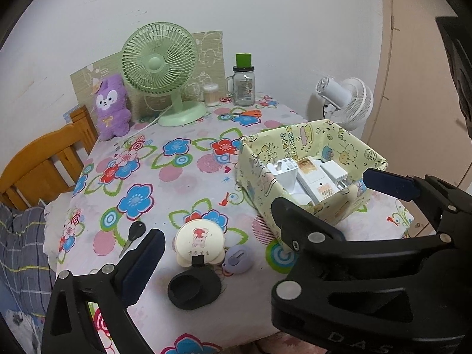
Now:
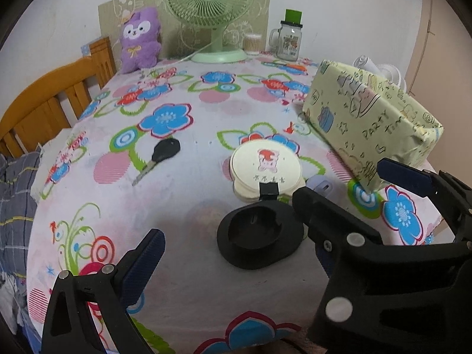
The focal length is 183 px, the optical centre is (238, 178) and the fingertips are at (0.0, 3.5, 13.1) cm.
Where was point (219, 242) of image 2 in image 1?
[168, 294]
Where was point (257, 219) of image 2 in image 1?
[189, 281]
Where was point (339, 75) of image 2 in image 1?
[250, 157]
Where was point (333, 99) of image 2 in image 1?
[250, 176]
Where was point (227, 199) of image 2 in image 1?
[173, 267]
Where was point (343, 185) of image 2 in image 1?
[262, 248]
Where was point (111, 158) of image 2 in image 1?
[103, 236]
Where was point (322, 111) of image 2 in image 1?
[247, 184]
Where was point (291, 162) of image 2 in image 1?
[216, 237]
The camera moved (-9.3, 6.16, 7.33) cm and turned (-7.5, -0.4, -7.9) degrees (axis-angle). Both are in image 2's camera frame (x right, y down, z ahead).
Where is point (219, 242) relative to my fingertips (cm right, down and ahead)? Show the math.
In image 1: (168, 294)
Lens distortion: too large to triangulate
Depth by eye ≈ 13.6 cm
Right of the camera ≈ -1.5 cm
Down from the camera ≈ 5.0 cm
Offset = (right, down, depth) - fingertips = (-1.5, 5.0, 13.6) - (0.0, 3.5, 13.1) = (-1.5, 1.5, 0.5) cm
Would closing now pinch that exact spot? maybe
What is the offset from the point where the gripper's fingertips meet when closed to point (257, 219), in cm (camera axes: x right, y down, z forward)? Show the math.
In image 1: (189, 281)
Lens distortion: too large to triangulate
Depth by eye ≈ 14.4 cm
Right of the camera = (x - centre x) · depth / focal length = (257 - 238) · 14.4 / 183 = 1.5 cm
Down from the camera = (y - centre y) · depth / focal length = (219 - 178) · 14.4 / 183 = 3.2 cm
Offset = (right, down, depth) - fingertips = (1.5, 3.2, 14.4) - (0.0, 3.5, 13.1) = (1.5, -0.3, 1.3) cm
Would closing now pinch that exact spot? maybe
